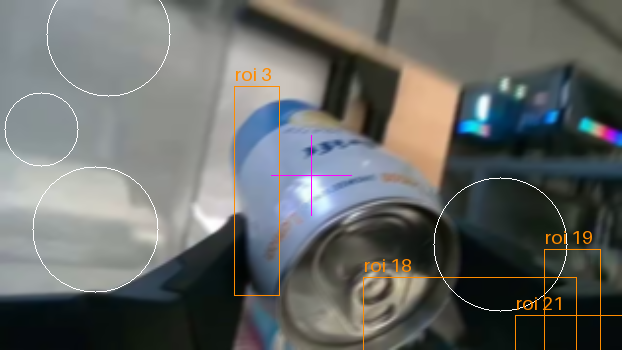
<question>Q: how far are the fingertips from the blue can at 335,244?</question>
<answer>2.4 cm</answer>
